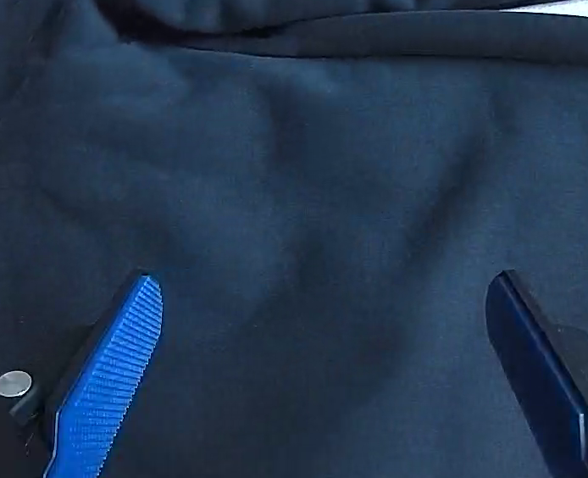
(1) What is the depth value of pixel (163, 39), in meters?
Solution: approximately 0.185 m
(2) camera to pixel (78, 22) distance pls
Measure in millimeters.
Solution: approximately 182 mm
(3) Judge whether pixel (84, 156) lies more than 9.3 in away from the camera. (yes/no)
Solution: no
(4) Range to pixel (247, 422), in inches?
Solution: approximately 5.8 in
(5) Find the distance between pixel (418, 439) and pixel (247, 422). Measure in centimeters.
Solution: approximately 4.9 cm
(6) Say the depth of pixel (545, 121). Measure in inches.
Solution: approximately 6.0 in
